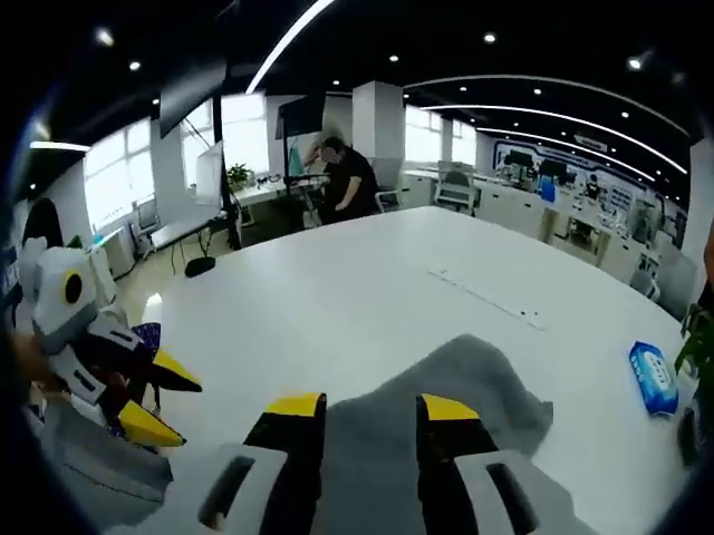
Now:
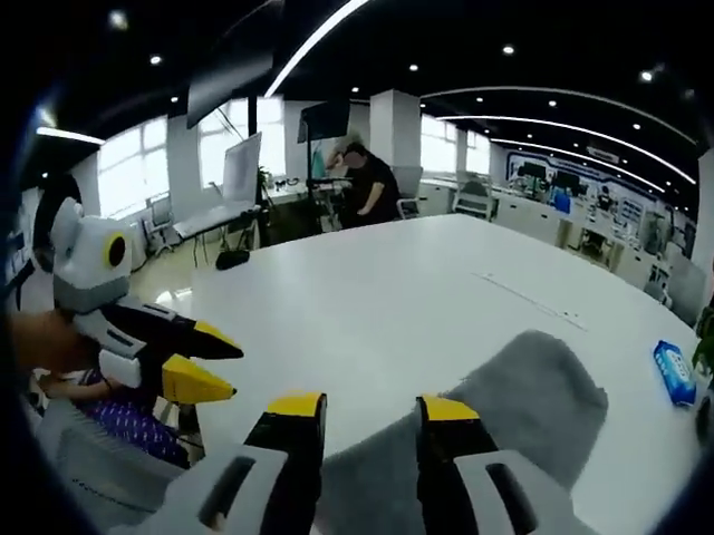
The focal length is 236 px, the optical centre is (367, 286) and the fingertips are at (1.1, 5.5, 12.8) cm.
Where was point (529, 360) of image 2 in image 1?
[458, 368]
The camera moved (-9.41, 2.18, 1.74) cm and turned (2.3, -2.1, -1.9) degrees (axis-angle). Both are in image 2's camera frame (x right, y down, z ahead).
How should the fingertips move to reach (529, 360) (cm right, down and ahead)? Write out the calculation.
Match in image 1: (458, 368)
Lens distortion: too large to triangulate
Depth: about 26.1 cm
Right of the camera: about 22.5 cm
Down from the camera: about 10.4 cm
From the fingertips = (right, down, depth) - fingertips = (22.5, 10.4, 26.1) - (1.1, 5.5, 12.8) = (21.4, 4.9, 13.3) cm
If I closed now, would that point be between the fingertips? no
